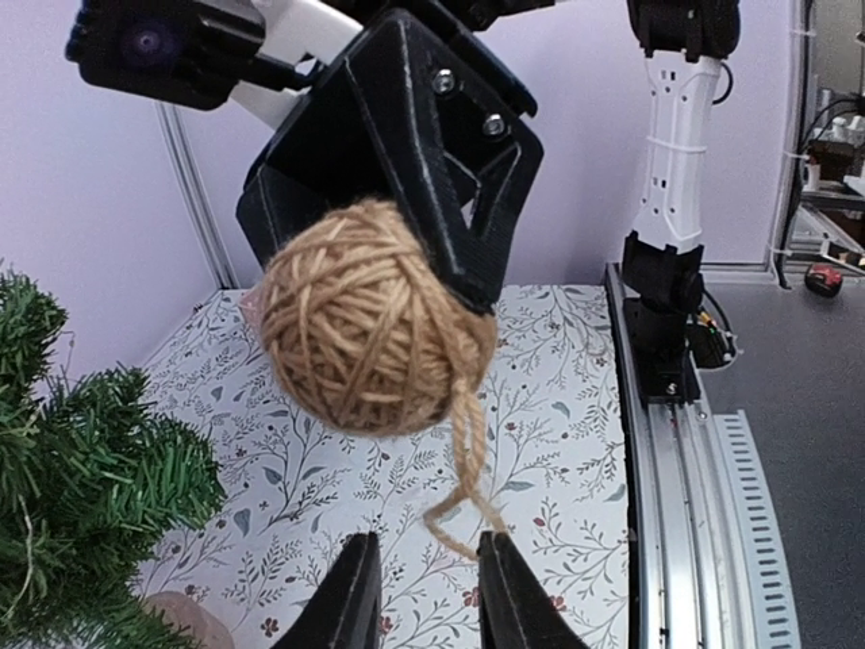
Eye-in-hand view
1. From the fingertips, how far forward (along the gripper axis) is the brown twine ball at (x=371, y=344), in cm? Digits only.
0.9
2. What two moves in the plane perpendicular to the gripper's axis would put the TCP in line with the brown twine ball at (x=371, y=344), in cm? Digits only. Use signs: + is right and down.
(-1.1, -4.8)
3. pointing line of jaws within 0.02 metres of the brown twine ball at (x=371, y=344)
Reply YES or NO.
NO.
